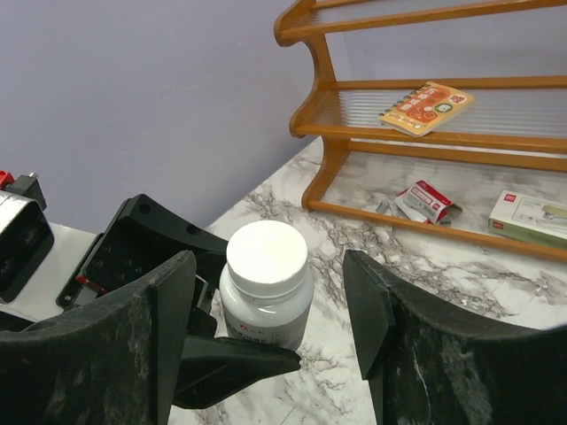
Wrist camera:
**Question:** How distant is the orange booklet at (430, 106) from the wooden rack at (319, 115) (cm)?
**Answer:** ~17.3 cm

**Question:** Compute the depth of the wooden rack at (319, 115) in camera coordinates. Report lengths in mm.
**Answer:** The depth is 568 mm.

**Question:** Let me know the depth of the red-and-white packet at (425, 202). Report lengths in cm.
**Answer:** I'd estimate 52.2 cm.

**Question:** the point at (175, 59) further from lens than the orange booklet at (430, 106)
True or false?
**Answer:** True

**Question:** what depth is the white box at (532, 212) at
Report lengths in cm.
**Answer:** It's about 45.3 cm away.

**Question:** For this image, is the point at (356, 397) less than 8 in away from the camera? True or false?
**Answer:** False

